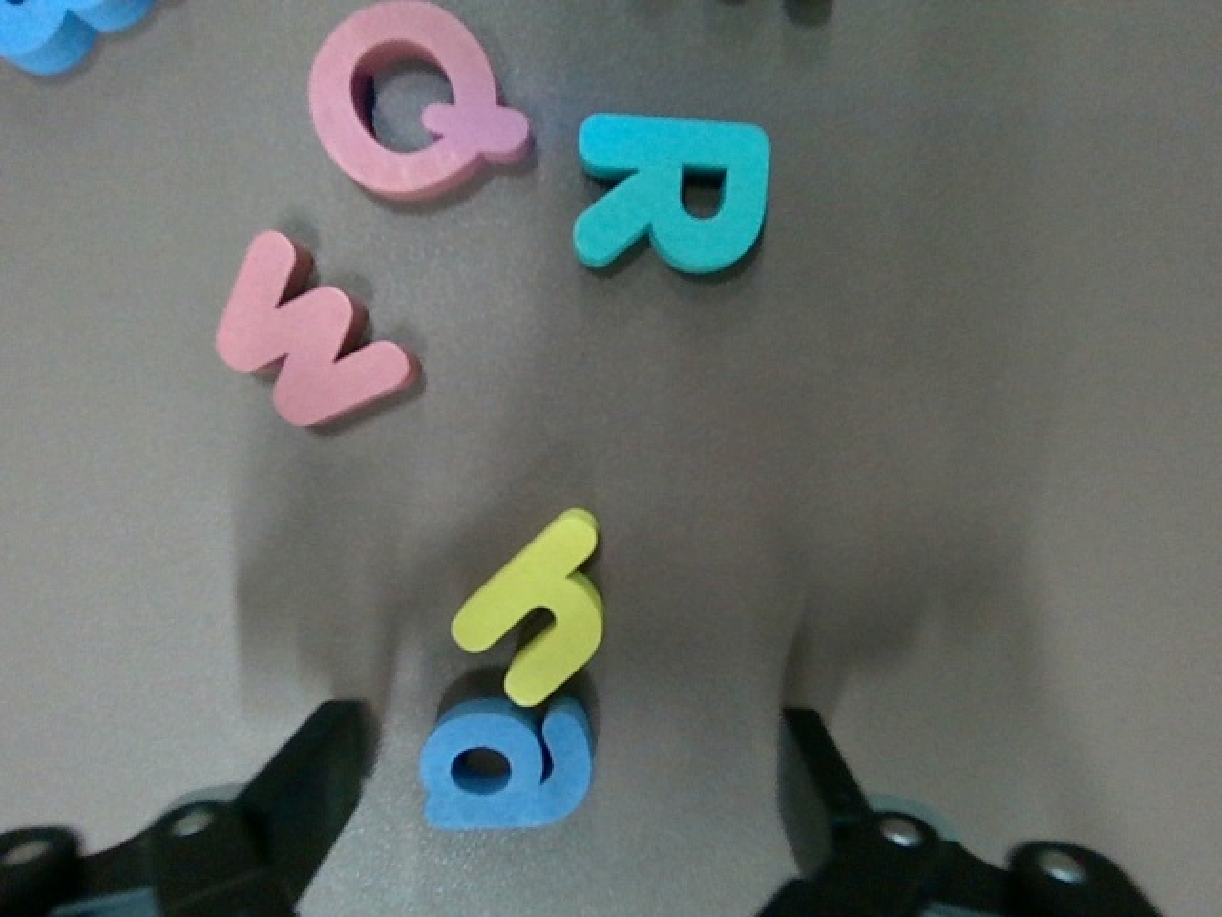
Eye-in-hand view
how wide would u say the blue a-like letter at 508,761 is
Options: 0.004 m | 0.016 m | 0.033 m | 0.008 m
0.033 m
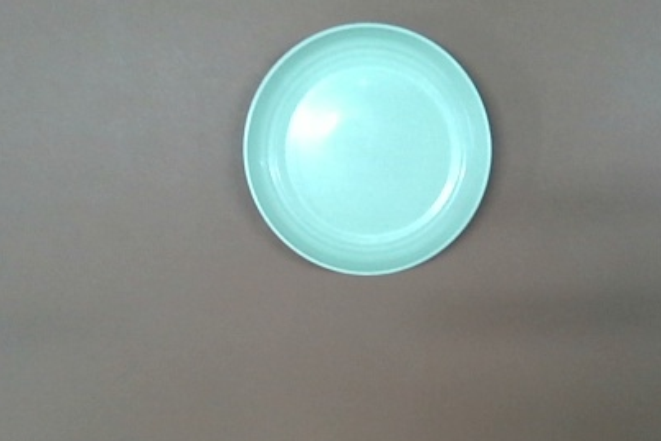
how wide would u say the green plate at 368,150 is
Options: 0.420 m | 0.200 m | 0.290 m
0.200 m
